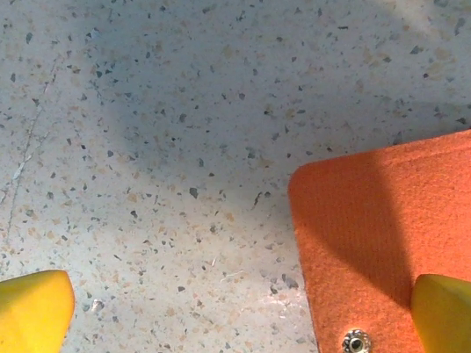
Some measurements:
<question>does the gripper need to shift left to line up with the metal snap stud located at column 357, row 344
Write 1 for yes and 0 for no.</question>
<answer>0</answer>
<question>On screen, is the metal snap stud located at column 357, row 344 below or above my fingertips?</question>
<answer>below</answer>
